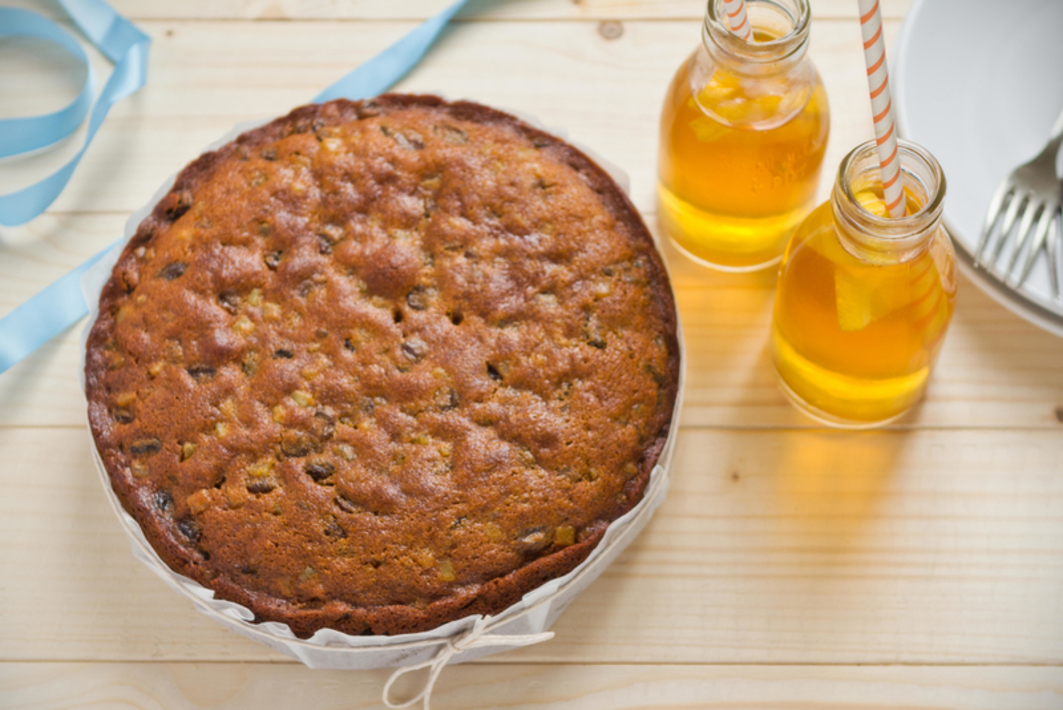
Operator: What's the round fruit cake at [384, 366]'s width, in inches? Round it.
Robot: In reality, the round fruit cake at [384, 366] is 9 in wide.
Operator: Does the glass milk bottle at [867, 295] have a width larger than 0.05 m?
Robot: yes
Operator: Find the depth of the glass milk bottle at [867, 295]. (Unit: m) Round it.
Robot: Looking through the camera, the glass milk bottle at [867, 295] is about 0.52 m away.
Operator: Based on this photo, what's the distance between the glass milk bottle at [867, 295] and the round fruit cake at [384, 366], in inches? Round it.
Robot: distance from the glass milk bottle at [867, 295] to the round fruit cake at [384, 366] is roughly 7 in
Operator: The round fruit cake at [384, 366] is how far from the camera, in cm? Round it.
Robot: The z-distance from the camera to the round fruit cake at [384, 366] is 54 cm.
